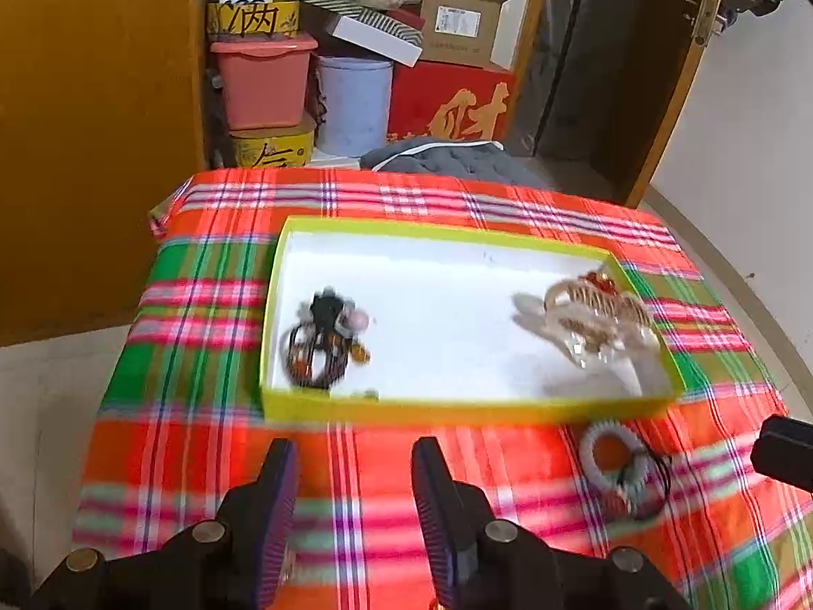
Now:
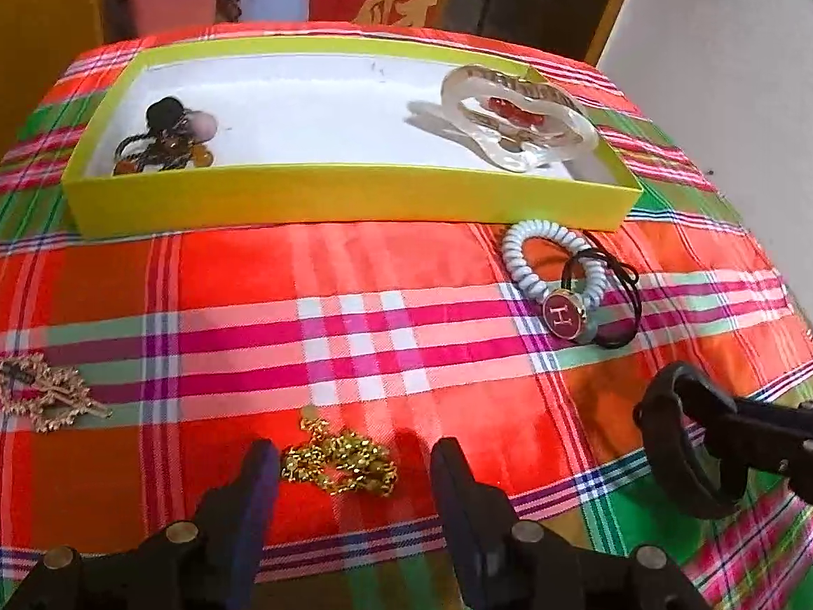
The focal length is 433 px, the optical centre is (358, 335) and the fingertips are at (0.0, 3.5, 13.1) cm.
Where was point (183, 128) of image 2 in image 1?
[344, 325]
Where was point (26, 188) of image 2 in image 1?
[187, 347]
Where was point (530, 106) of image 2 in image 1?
[613, 326]
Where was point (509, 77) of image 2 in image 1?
[594, 278]
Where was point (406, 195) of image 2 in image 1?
[520, 414]
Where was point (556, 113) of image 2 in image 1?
[631, 330]
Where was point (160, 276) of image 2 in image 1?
[341, 468]
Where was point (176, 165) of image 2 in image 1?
[337, 359]
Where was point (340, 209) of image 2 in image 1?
[470, 419]
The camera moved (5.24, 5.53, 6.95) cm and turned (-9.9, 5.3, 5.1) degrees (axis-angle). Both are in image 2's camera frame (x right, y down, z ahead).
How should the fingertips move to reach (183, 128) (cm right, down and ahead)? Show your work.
In image 1: (344, 325)
Lens distortion: too large to triangulate
Estimated depth ≈ 18.8 cm
Right of the camera ≈ -8.8 cm
Down from the camera ≈ -10.5 cm
Offset = (right, down, depth) - fingertips = (-8.8, -10.5, 18.8) - (0.0, 3.5, 13.1) = (-8.8, -14.0, 5.7) cm
Would the fingertips close on that exact spot? no
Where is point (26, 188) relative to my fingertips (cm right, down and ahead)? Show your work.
In image 1: (187, 347)
Lens distortion: too large to triangulate
Estimated depth ≈ 17.6 cm
Right of the camera ≈ -18.4 cm
Down from the camera ≈ -8.1 cm
Offset = (right, down, depth) - fingertips = (-18.4, -8.1, 17.6) - (0.0, 3.5, 13.1) = (-18.4, -11.6, 4.5) cm
Would the fingertips close on that exact spot? no
